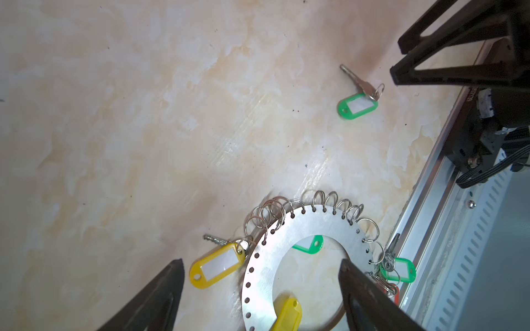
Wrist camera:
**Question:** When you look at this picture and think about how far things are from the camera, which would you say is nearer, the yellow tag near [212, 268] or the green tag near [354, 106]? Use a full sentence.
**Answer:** Of the two, the yellow tag near [212, 268] and the green tag near [354, 106], the one nearest the camera is the yellow tag.

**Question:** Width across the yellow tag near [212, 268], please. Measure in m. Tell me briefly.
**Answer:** The yellow tag near [212, 268] has a width of 0.022 m.

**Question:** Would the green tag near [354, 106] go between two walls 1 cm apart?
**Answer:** no

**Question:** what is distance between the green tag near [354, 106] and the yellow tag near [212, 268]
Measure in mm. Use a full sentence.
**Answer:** Measured point to point, the green tag near [354, 106] and the yellow tag near [212, 268] are 208 mm apart.

